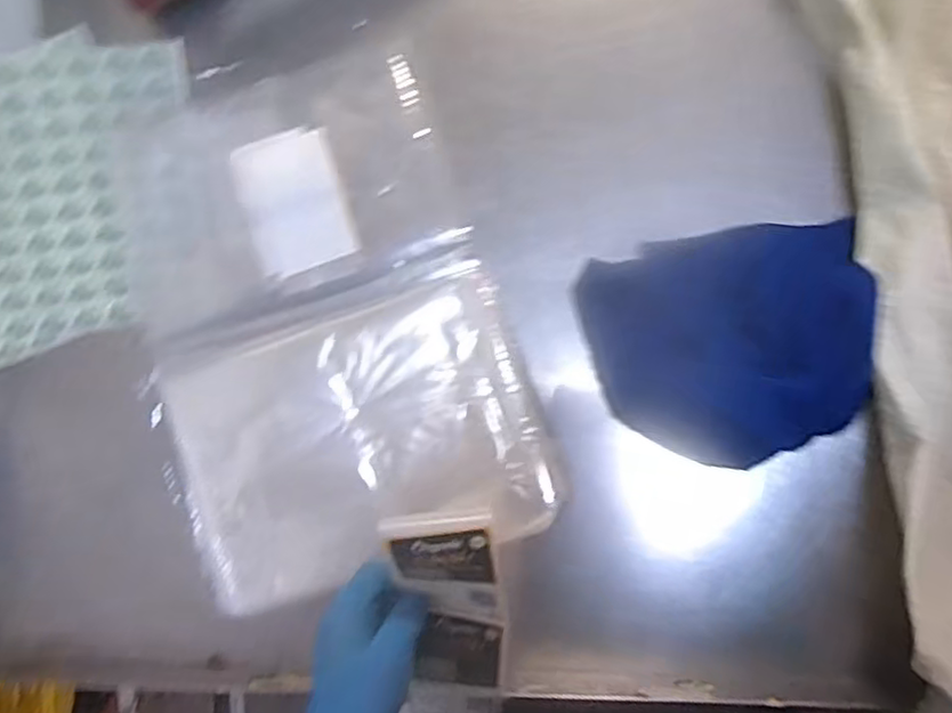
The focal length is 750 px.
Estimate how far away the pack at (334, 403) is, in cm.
54.6
